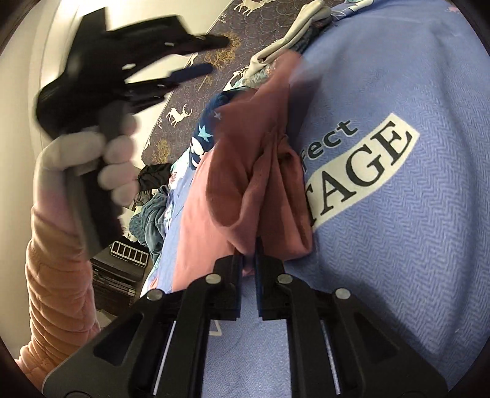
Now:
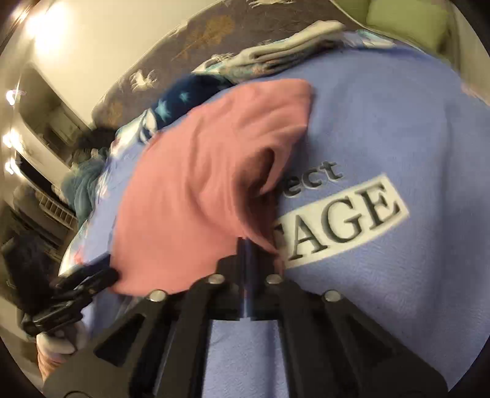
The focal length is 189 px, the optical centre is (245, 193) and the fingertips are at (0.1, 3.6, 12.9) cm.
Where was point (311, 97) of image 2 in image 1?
[318, 74]
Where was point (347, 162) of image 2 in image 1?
[359, 116]
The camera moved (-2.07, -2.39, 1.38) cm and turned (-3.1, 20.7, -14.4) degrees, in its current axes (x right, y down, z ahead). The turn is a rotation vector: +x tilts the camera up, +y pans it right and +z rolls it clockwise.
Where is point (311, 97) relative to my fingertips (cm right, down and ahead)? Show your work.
Same point in image 1: (318, 74)
Lens distortion: too large to triangulate
Depth by eye ≈ 18.0 cm
Right of the camera ≈ 7.3 cm
Down from the camera ≈ -10.7 cm
Offset = (right, down, depth) − fingertips = (7.3, -10.7, 18.0) − (0.1, 3.6, 12.9) = (7.2, -14.3, 5.1) cm
Between the fingers? no
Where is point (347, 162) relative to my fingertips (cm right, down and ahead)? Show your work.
Same point in image 1: (359, 116)
Lens distortion: too large to triangulate
Depth by eye ≈ 11.6 cm
Right of the camera ≈ 7.1 cm
Down from the camera ≈ -2.2 cm
Offset = (right, down, depth) − fingertips = (7.1, -2.2, 11.6) − (0.1, 3.6, 12.9) = (7.0, -5.8, -1.3) cm
Between the fingers? no
